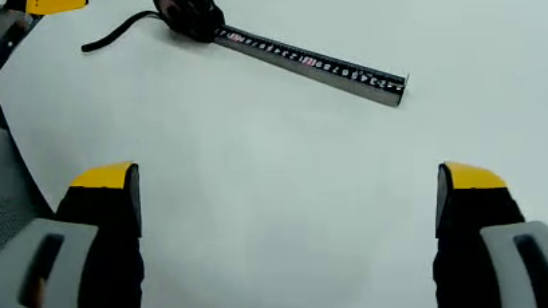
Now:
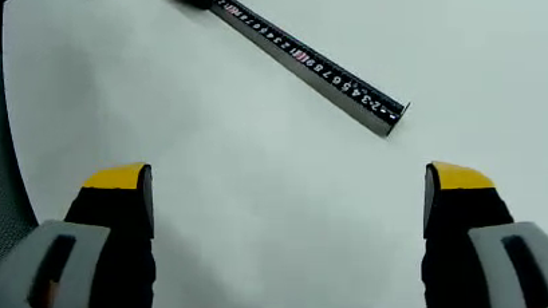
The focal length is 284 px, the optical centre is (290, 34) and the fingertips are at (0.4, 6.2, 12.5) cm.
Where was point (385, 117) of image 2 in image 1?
[393, 90]
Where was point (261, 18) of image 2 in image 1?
[264, 38]
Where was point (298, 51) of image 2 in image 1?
[305, 58]
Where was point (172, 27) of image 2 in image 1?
[181, 66]
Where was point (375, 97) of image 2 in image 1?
[380, 77]
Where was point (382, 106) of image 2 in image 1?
[388, 82]
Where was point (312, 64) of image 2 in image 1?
[321, 65]
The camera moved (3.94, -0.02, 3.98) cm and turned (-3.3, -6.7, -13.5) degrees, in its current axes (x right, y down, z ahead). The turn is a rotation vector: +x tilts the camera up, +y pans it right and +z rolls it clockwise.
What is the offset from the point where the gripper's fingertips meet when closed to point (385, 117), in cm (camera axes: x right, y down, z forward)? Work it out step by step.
Same point in image 1: (393, 90)
Lens distortion: small
With the camera's turn undone = (393, 90) rotated by (3.3, 6.7, 13.5) degrees = (416, 103)
Shift in x = 416 - 385 = 31 px
Pixels from centre = 416 - 290 = 126 px
Depth = (focal length * move right - pixels from centre * move ahead) / shift = (284 * 3.94 - 126 * 3.98) / 31 = (1118.96 - 501.48) / 31 = 617.48 / 31 = 19.9 cm
Right of the camera: about 7.2 cm
Down from the camera: about 6.3 cm
Offset = (right, down, depth) - fingertips = (7.2, 6.3, 19.9) - (0.4, 6.2, 12.5) = (6.8, 0.1, 7.4) cm
If I closed now, would that point be between the fingertips? no
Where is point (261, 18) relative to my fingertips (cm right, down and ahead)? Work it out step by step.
Same point in image 1: (264, 38)
Lens distortion: small
With the camera's turn undone = (264, 38) rotated by (3.3, 6.7, 13.5) degrees = (299, 20)
Shift in x = 299 - 261 = 38 px
Pixels from centre = 299 - 290 = 9 px
Depth = (focal length * move right - pixels from centre * move ahead) / shift = (284 * 3.94 - 9 * 3.98) / 38 = (1118.96 - 35.82) / 38 = 1083.14 / 38 = 28.5 cm
Right of the camera = (x - centre x) * depth / focal length = (261 - 290) * 28.5 / 284 = -2.9 cm
Down from the camera = (y - centre y) * depth / focal length = (18 - 34) * 28.5 / 284 = -1.6 cm
Offset = (right, down, depth) - fingertips = (-2.9, -1.6, 28.5) - (0.4, 6.2, 12.5) = (-3.3, -7.8, 16.0) cm
If I closed now, would that point be between the fingertips? no
